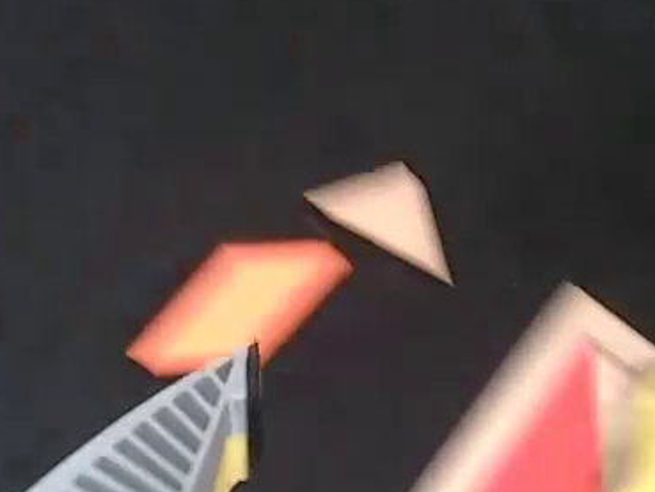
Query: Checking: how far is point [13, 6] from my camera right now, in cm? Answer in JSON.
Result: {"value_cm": 24.7}
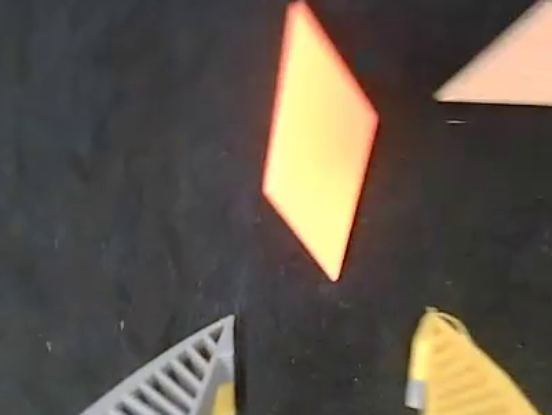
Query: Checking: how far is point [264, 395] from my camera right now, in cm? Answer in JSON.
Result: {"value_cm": 19.9}
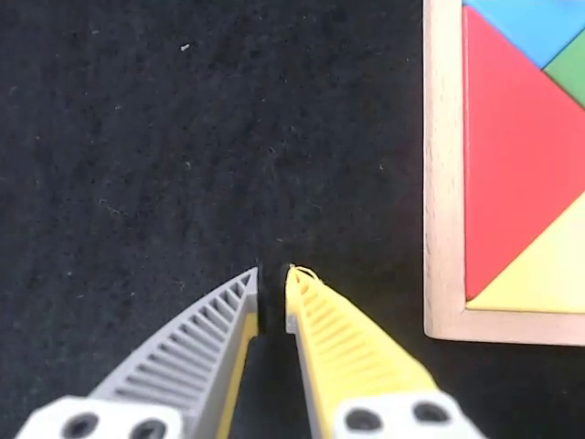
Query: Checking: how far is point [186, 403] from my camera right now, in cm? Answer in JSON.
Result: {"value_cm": 7.6}
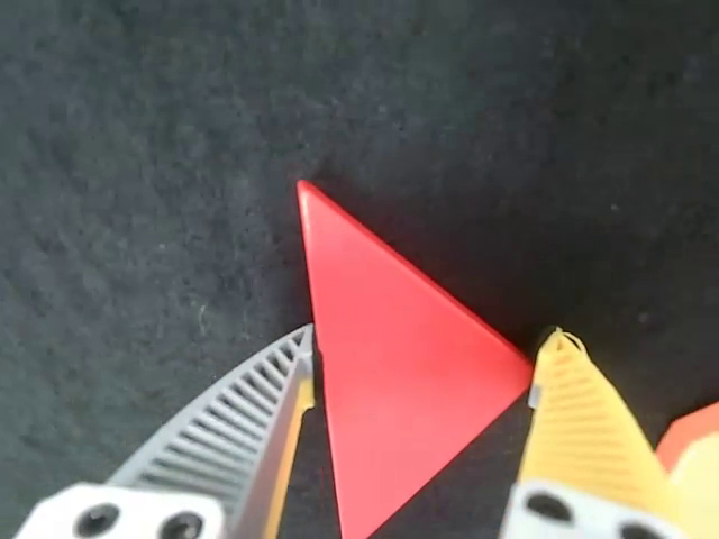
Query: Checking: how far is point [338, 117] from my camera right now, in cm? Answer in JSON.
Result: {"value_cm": 9.2}
